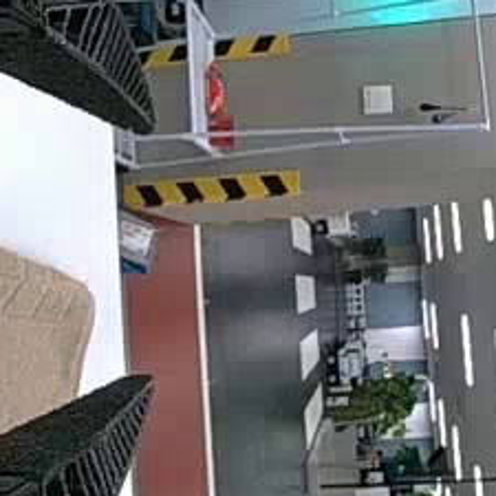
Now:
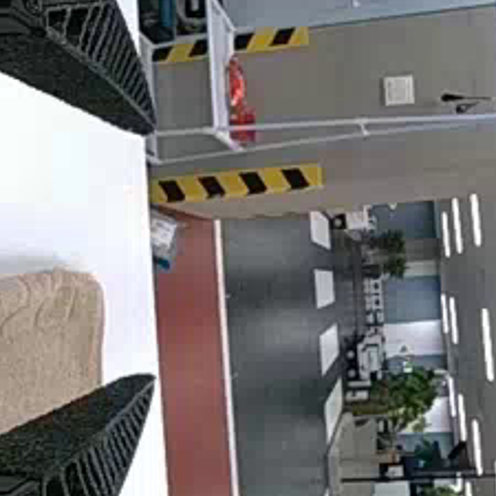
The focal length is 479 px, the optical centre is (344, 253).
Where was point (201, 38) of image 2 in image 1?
[181, 43]
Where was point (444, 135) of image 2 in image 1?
[422, 144]
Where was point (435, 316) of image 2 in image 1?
[416, 322]
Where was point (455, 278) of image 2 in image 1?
[435, 284]
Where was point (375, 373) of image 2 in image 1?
[356, 379]
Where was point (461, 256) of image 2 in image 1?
[442, 263]
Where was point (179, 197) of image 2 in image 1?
[157, 202]
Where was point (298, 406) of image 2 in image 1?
[278, 412]
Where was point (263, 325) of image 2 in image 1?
[245, 331]
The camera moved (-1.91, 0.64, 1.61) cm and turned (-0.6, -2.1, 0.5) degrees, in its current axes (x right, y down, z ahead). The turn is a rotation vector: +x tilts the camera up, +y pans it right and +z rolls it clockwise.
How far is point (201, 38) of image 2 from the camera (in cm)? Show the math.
Same point in image 1: (181, 43)
Lens distortion: small
Without the rotation = (181, 43) rotated by (0.6, 2.1, -0.5) degrees = (198, 41)
Shift in x = 198 − 201 = -3 px, too small to triangulate
Estimated depth ≈ 213.4 cm
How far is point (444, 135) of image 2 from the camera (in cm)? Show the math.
Same point in image 1: (422, 144)
Lens distortion: small
Without the rotation = (422, 144) rotated by (0.6, 2.1, -0.5) degrees = (439, 137)
Shift in x = 439 − 444 = -5 px, too small to triangulate
Estimated depth ≈ 200.2 cm
